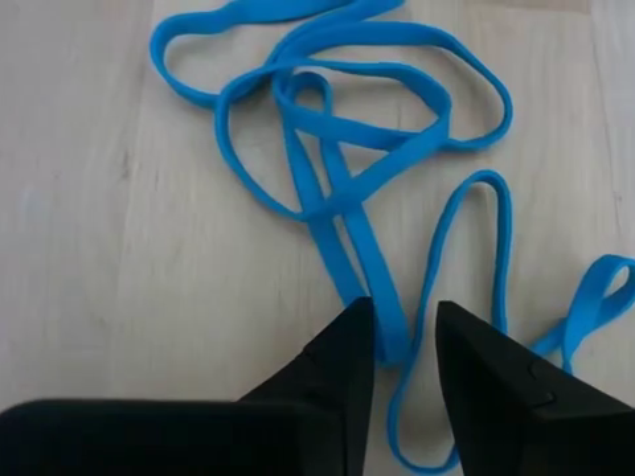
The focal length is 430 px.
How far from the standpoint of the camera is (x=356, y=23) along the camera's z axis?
127 millimetres

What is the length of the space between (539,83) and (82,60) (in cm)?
13.4

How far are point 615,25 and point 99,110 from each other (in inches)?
6.43

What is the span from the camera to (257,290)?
0.112 meters

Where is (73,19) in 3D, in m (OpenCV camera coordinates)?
(-0.069, -0.062, 0.129)

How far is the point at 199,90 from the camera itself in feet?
0.408

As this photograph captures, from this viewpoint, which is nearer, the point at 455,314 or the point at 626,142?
the point at 455,314

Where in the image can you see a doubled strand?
(384,311)

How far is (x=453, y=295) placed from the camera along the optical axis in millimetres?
112

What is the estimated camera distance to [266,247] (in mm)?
114

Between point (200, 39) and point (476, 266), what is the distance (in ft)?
0.337

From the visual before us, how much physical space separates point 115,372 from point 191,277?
0.092 feet

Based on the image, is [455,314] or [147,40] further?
[147,40]

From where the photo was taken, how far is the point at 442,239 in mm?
111

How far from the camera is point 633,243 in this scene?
0.116 m

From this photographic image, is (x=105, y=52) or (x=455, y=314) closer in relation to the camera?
(x=455, y=314)

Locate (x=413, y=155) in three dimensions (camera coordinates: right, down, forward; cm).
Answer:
(2.6, -2.2, 11.4)

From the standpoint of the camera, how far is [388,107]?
0.408ft
